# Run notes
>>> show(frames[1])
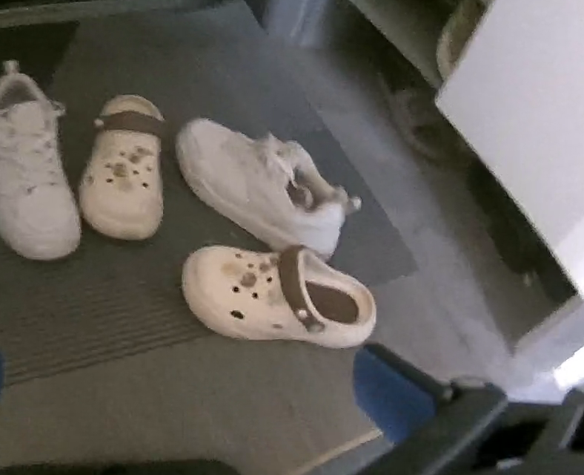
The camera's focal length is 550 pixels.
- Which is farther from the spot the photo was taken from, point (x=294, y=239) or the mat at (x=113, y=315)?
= point (x=294, y=239)
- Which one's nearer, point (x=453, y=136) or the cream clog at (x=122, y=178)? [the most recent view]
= cream clog at (x=122, y=178)
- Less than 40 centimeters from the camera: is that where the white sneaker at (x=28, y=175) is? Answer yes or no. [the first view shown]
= no
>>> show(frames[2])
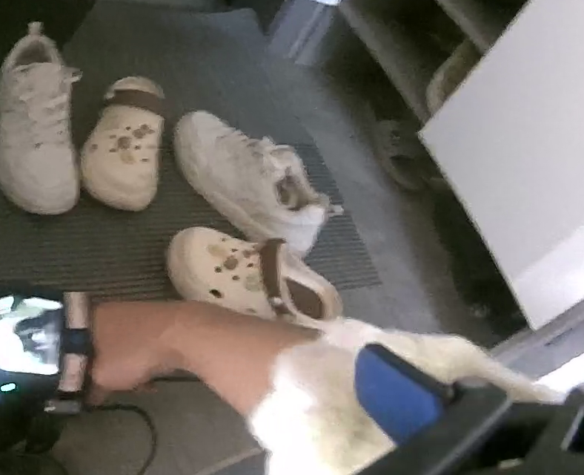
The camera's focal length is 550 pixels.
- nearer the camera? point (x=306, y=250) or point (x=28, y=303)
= point (x=28, y=303)
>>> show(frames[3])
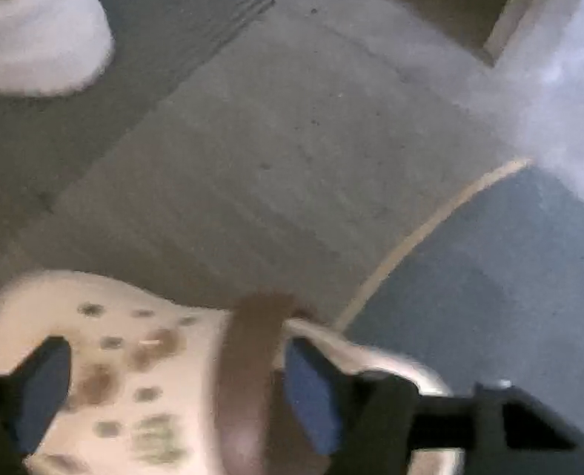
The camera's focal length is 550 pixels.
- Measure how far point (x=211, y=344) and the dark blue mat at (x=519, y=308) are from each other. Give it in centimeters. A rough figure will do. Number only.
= 24
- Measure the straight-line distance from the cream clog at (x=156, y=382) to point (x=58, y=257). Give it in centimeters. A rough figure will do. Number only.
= 14
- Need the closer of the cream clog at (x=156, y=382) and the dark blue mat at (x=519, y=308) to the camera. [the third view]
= cream clog
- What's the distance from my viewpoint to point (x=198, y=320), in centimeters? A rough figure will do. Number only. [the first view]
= 67
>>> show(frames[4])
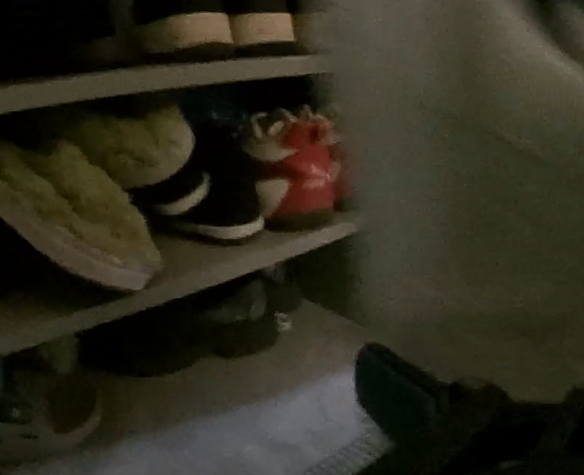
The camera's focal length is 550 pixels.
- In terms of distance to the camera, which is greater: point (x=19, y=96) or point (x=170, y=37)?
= point (x=170, y=37)
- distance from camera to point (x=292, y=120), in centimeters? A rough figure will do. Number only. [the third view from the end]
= 105
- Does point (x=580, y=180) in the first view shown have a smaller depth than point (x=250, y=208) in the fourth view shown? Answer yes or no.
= no
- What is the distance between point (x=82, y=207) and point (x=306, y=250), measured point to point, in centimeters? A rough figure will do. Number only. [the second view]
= 33
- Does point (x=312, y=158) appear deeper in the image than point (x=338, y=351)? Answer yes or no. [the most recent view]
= no
